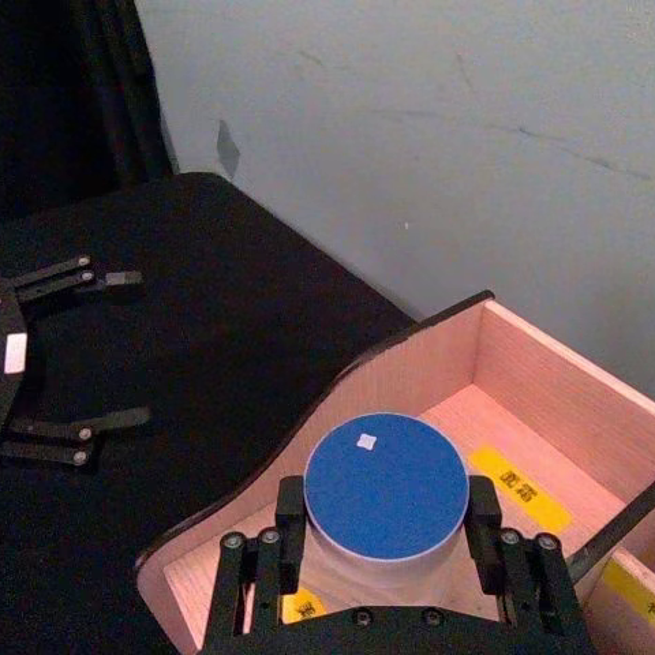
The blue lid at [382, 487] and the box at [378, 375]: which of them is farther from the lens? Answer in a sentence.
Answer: Between the blue lid at [382, 487] and the box at [378, 375], the greater distance from the camera belongs to the box.
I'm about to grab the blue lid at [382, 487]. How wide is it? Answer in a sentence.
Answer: Side to side, the width of the blue lid at [382, 487] is about 4.6 cm.
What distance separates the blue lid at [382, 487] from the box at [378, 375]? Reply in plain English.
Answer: Straight-line distance, the blue lid at [382, 487] to the box at [378, 375]: 8.6 cm.
